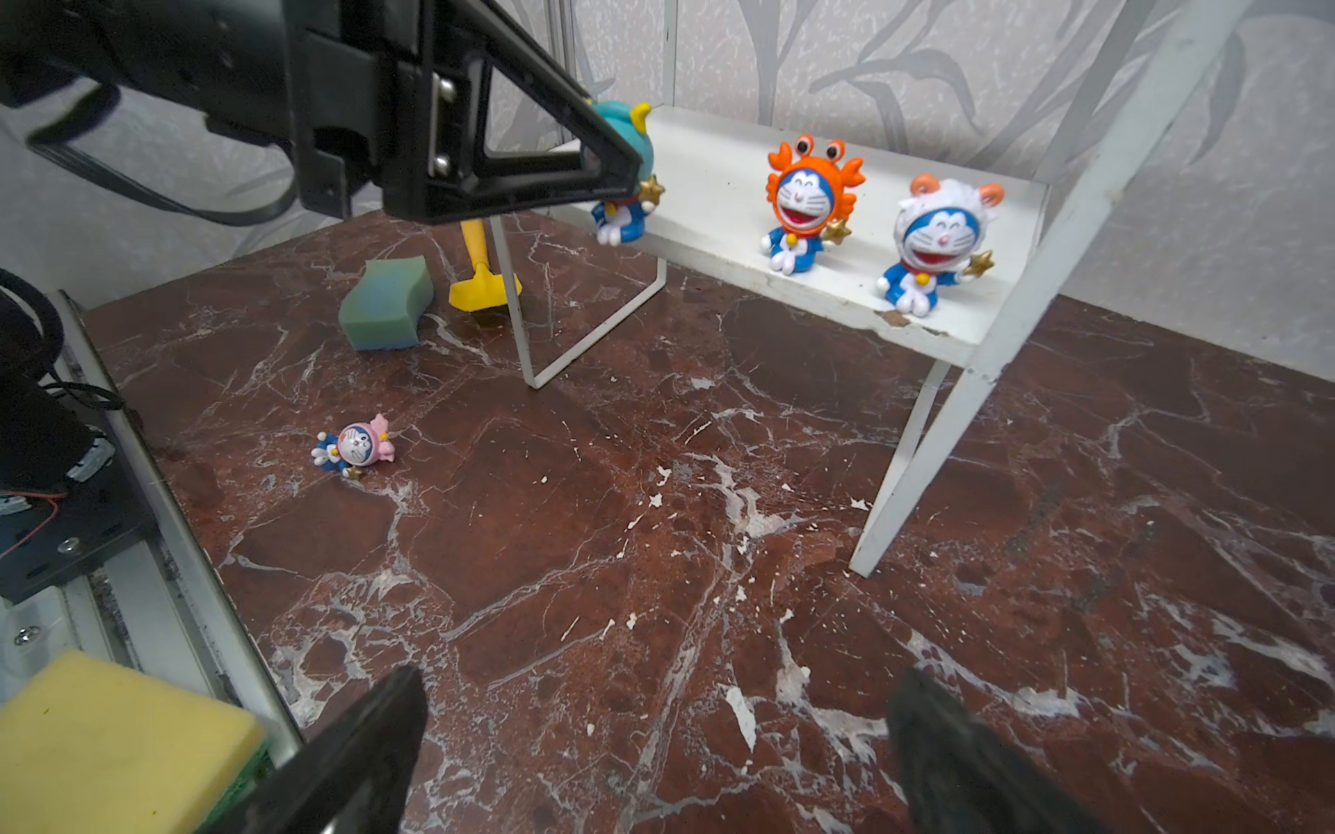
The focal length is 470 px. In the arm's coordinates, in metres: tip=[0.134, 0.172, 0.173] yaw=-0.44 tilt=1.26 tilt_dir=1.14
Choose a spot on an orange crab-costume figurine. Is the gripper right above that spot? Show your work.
Orange crab-costume figurine: at (813, 206)
Spot straight below the gripper: (654, 823)
Offset right in the picture ≈ 0.070 m
Offset up in the picture ≈ 0.164 m
Picture right, in the arm's axes = (cos(yaw), sin(yaw)) = (cos(-0.44), sin(-0.44)) = (0.905, -0.426)
Picture up, in the arm's axes = (-sin(yaw), cos(yaw)) = (0.426, 0.905)
Move = offset right × picture right + offset up × picture up = 0.070 × (0.905, -0.426) + 0.164 × (0.426, 0.905) = (0.133, 0.119) m
Goal = tip + move = (0.134, 0.172) + (0.133, 0.119) = (0.267, 0.291) m
Length of the move = √(0.133² + 0.119²) = 0.178 m
Lined up (within 0.02 m)? 0.178 ≥ 0.02, so no
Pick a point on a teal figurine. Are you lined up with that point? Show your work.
Teal figurine: at (619, 215)
Spot straight below the gripper: (654, 823)
Offset right in the picture ≈ -0.010 m
Offset up in the picture ≈ 0.163 m
Picture right, in the arm's axes = (cos(yaw), sin(yaw)) = (cos(-0.44), sin(-0.44)) = (0.905, -0.426)
Picture up, in the arm's axes = (-sin(yaw), cos(yaw)) = (0.426, 0.905)
Move = offset right × picture right + offset up × picture up = -0.010 × (0.905, -0.426) + 0.163 × (0.426, 0.905) = (0.060, 0.152) m
Goal = tip + move = (0.134, 0.172) + (0.060, 0.152) = (0.194, 0.324) m
Length of the move = √(0.060² + 0.152²) = 0.163 m
Lined up (within 0.02 m)? 0.163 ≥ 0.02, so no
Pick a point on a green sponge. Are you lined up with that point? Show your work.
Green sponge: at (382, 308)
Spot straight below the gripper: (654, 823)
Offset right in the picture ≈ -0.245 m
Offset up in the picture ≈ 0.345 m
Picture right, in the arm's axes = (cos(yaw), sin(yaw)) = (cos(-0.44), sin(-0.44)) = (0.905, -0.426)
Picture up, in the arm's axes = (-sin(yaw), cos(yaw)) = (0.426, 0.905)
Move = offset right × picture right + offset up × picture up = -0.245 × (0.905, -0.426) + 0.345 × (0.426, 0.905) = (-0.075, 0.417) m
Goal = tip + move = (0.134, 0.172) + (-0.075, 0.417) = (0.059, 0.589) m
Length of the move = √((-0.075)² + 0.417²) = 0.424 m
Lined up (within 0.02 m)? 0.424 ≥ 0.02, so no
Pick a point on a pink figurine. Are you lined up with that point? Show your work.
Pink figurine: at (345, 453)
Spot straight below the gripper: (654, 823)
Offset right in the picture ≈ -0.216 m
Offset up in the picture ≈ 0.192 m
Picture right, in the arm's axes = (cos(yaw), sin(yaw)) = (cos(-0.44), sin(-0.44)) = (0.905, -0.426)
Picture up, in the arm's axes = (-sin(yaw), cos(yaw)) = (0.426, 0.905)
Move = offset right × picture right + offset up × picture up = -0.216 × (0.905, -0.426) + 0.192 × (0.426, 0.905) = (-0.114, 0.266) m
Goal = tip + move = (0.134, 0.172) + (-0.114, 0.266) = (0.020, 0.438) m
Length of the move = √((-0.114)² + 0.266²) = 0.289 m
Lined up (within 0.02 m)? 0.289 ≥ 0.02, so no
